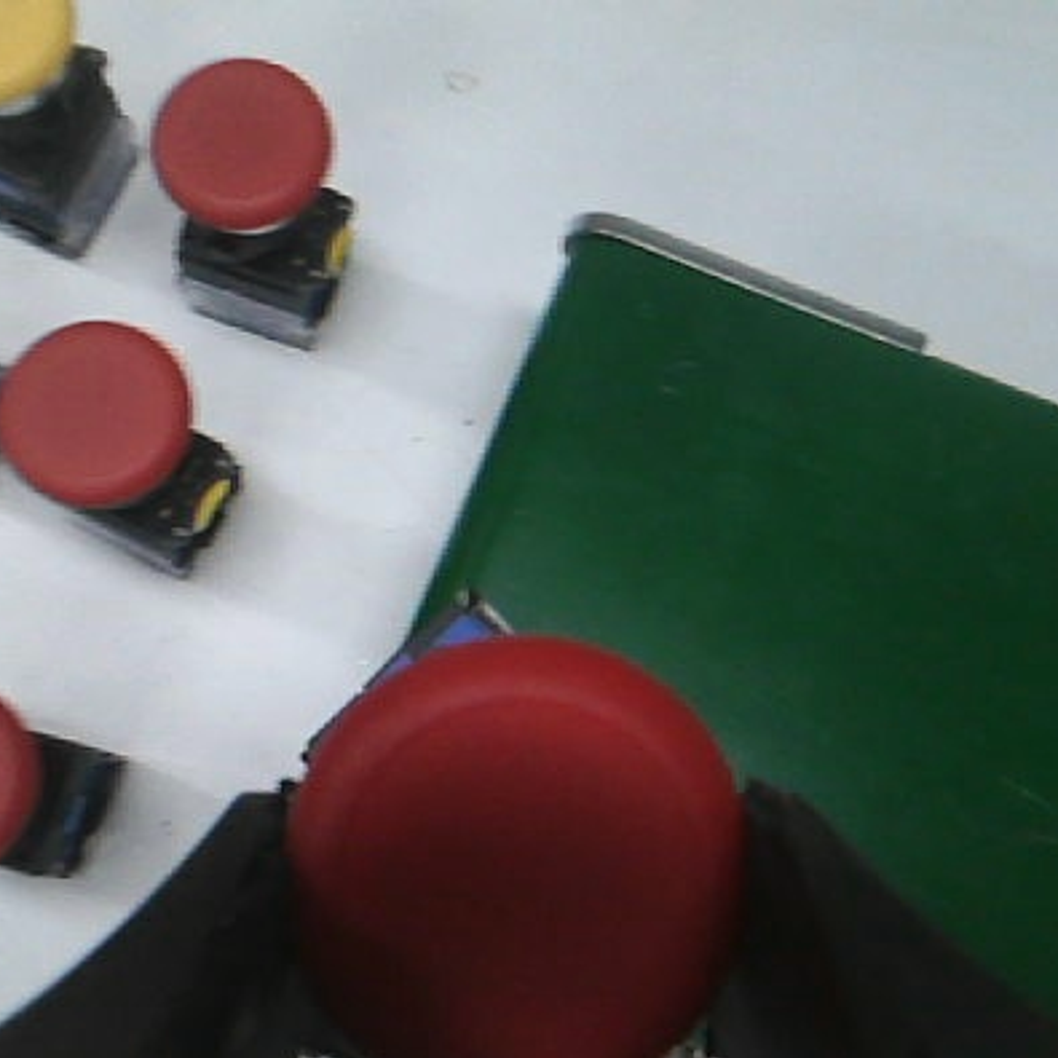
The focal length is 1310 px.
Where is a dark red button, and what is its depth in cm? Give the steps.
Location: (95, 403)
Edge pixels: (36, 343), (157, 487)
Apparent size = √((157 − 36)² + (487 − 343)²) = 188 px
Real size ≈ 3.8 cm
Depth = focal length × real size ÷ apparent size = 1310 × 3.8 ÷ 188 = 26.5 cm
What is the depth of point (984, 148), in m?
0.373
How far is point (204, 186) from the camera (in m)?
0.273
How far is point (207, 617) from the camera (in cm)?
32.9
